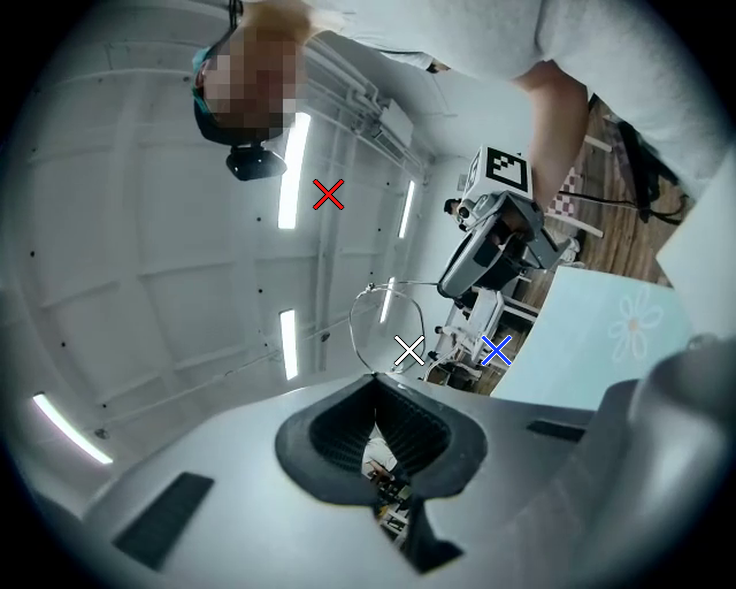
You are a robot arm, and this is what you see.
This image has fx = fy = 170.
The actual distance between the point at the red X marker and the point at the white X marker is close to 4.58 meters.
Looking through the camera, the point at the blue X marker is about 2.84 meters away.
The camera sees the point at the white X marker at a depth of 5.05 meters.
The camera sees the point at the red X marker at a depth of 2.72 meters.
